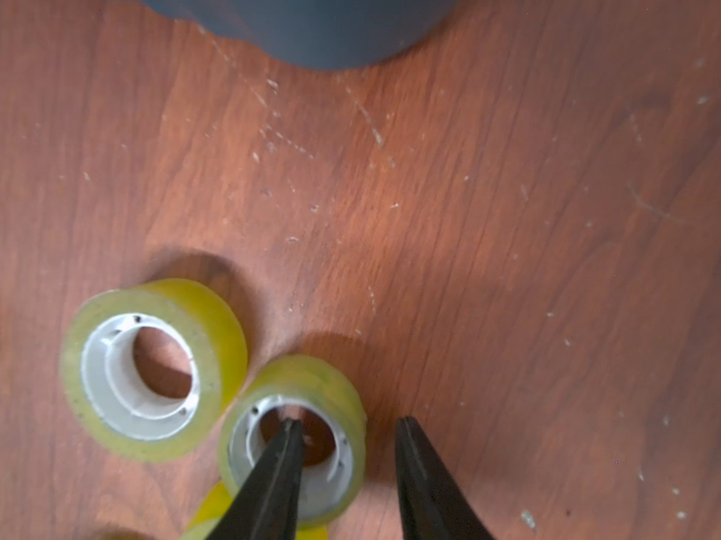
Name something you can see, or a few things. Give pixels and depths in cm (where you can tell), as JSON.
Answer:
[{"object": "neighbour roll", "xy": [152, 369], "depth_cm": 10.3}, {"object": "transparent tape roll", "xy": [307, 374]}]

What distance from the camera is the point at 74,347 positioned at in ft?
0.278

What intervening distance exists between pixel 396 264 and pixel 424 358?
30 millimetres

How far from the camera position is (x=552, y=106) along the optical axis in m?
0.087

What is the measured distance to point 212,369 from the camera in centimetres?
8.3

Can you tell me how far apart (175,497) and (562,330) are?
0.142 metres

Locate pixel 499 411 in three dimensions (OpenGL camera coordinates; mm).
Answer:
(44, -42, -98)

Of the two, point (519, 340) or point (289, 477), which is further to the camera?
point (519, 340)

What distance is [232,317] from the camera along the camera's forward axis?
0.096 metres

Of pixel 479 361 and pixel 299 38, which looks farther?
pixel 479 361

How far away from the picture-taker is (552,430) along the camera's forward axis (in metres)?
0.098

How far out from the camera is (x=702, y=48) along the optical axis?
83 mm

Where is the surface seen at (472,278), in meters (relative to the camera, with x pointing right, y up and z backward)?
(0.034, -0.002, -0.093)

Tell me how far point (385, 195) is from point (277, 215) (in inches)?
1.33

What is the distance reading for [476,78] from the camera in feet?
0.284

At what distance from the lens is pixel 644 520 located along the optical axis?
0.100 m

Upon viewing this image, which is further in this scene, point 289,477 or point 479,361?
point 479,361

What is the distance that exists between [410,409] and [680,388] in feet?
0.267
